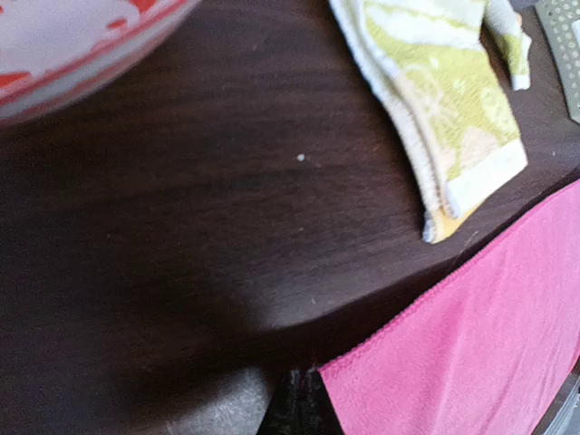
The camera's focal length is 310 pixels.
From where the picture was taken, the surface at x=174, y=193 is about 3.8 in away.
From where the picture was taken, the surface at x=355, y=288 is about 4.9 in away.
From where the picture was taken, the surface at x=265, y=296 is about 4.3 in away.
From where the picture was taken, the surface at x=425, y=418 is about 5.6 in away.
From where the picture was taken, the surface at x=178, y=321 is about 3.8 in away.
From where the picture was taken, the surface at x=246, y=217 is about 4.2 in away.
